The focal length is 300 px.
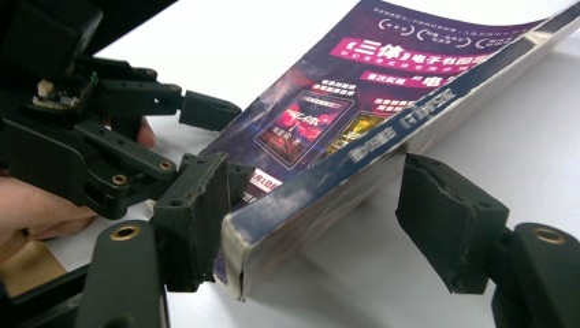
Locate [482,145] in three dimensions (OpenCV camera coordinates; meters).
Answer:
(0.110, -0.010, 0.169)

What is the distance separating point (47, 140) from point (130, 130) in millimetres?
75

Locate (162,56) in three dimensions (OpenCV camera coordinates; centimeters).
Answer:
(-14.6, -12.3, 33.9)

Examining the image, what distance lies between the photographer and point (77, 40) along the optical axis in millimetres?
130

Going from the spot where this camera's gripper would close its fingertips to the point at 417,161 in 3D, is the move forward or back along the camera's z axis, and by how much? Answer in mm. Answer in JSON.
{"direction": "back", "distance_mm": 19}

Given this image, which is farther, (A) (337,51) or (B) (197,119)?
(A) (337,51)

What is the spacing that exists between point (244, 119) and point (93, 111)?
0.300 ft

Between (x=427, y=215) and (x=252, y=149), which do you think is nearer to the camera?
(x=427, y=215)

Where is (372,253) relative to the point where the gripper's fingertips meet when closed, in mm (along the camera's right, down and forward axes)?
(31, 36, 29)

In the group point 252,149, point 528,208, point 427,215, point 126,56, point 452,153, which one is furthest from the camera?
point 126,56

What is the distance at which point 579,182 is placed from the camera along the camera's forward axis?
0.144 metres

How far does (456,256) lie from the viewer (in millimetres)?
73

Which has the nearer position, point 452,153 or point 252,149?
point 452,153

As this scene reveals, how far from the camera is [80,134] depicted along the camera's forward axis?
0.132 metres

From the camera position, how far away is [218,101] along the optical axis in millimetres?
209

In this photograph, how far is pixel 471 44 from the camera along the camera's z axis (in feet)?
0.710

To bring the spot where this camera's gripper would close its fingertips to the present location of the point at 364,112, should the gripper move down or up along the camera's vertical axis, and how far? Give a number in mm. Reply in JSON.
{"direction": "up", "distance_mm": 40}

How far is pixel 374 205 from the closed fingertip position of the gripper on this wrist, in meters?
0.059

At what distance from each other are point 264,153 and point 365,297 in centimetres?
10.3

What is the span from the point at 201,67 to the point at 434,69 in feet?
0.705

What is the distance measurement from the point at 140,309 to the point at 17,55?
0.426ft

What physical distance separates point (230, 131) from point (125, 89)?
0.227ft

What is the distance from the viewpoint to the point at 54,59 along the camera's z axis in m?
0.129

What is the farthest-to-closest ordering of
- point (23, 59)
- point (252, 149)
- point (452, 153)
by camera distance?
point (252, 149), point (452, 153), point (23, 59)

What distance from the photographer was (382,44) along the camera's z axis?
0.784 ft

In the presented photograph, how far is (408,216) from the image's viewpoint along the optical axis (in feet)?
0.316

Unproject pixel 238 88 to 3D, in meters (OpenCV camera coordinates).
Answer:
(-0.045, -0.067, 0.262)
